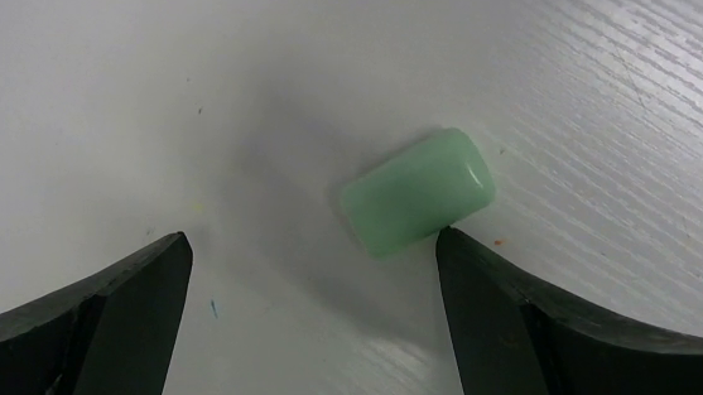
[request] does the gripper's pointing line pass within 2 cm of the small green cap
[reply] nope
